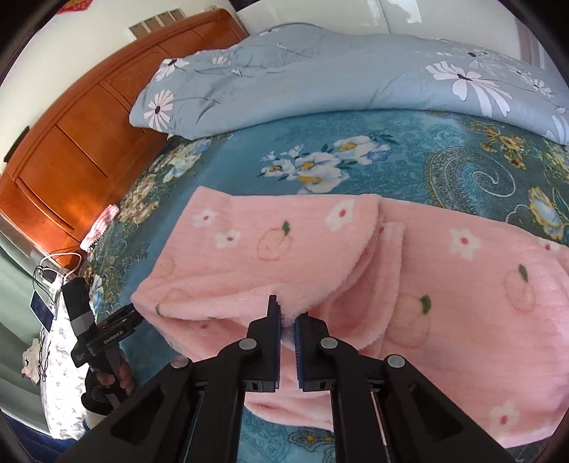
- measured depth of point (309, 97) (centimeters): 32.3
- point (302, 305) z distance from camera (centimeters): 10.8
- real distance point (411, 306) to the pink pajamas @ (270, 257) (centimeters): 11.8
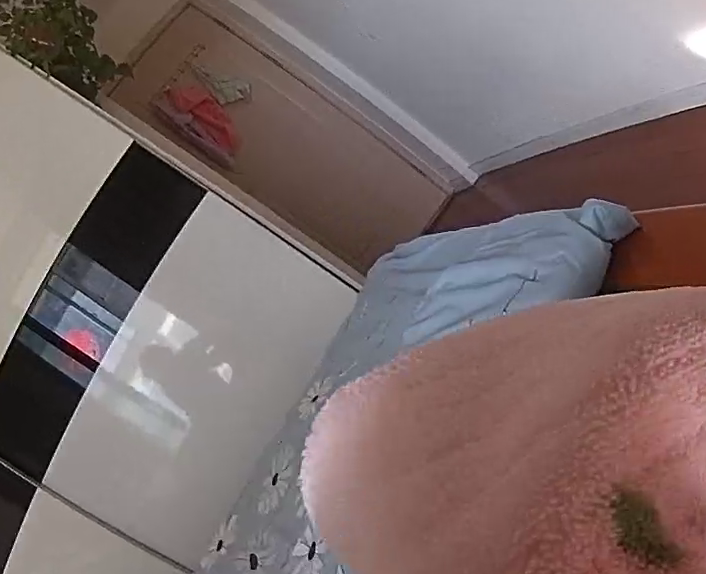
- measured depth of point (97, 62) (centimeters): 199.7
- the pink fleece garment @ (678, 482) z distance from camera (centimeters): 8.2
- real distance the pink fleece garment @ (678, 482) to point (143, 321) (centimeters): 183.9
